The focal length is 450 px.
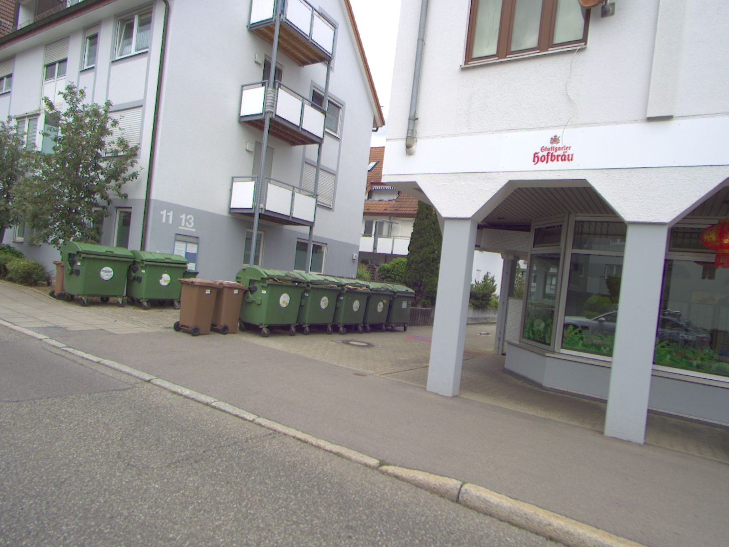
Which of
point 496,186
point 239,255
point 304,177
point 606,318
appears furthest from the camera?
point 304,177

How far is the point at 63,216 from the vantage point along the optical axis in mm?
12746

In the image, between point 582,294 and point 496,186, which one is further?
point 582,294

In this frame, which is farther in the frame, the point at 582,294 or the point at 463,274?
the point at 582,294

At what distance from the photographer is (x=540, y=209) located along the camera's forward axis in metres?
7.86

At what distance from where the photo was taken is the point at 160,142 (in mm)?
12828

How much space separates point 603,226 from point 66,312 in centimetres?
1109

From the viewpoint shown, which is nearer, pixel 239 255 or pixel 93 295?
pixel 93 295

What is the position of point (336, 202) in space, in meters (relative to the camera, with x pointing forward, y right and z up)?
(19.25, -1.20, 2.91)

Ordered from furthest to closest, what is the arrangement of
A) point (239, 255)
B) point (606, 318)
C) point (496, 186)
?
point (239, 255) → point (606, 318) → point (496, 186)

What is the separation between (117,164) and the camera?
12386 millimetres

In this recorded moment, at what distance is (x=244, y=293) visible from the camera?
986cm

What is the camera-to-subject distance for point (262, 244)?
16235 mm

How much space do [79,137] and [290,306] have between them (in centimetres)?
748

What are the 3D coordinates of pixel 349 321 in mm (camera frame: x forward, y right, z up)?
(12184, -399, -1247)

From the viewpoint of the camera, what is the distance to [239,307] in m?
9.74

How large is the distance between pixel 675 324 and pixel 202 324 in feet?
32.5

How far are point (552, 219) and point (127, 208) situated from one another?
11659 millimetres

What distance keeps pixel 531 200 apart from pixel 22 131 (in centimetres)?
1785

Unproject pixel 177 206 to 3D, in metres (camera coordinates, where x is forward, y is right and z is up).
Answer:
(13.32, -5.39, 1.85)

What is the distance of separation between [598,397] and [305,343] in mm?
5732

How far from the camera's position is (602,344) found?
24.6 ft

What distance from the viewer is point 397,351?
10.2 metres
